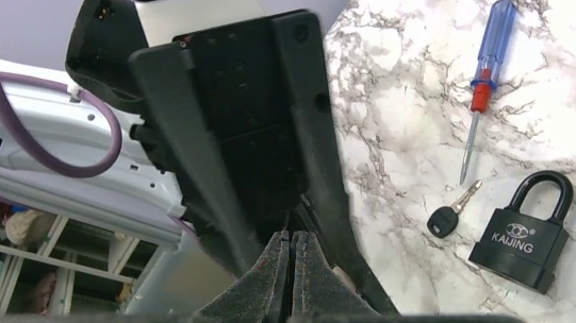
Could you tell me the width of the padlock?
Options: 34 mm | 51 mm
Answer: 51 mm
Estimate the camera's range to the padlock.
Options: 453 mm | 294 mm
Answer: 294 mm
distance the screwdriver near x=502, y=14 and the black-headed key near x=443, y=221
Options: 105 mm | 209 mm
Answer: 209 mm
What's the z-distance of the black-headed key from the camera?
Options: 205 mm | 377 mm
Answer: 377 mm
